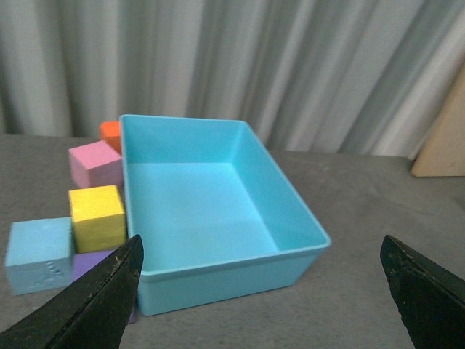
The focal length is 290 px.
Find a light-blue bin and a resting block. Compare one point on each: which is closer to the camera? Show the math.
Light-blue bin: pixel (227, 229), depth ≈ 48.9 cm
Resting block: pixel (41, 247), depth ≈ 32.4 cm
Compare the depths: 32.4 < 48.9
Answer: resting block
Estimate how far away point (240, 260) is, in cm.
31.2
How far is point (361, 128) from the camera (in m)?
0.832
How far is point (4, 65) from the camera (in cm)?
51.0
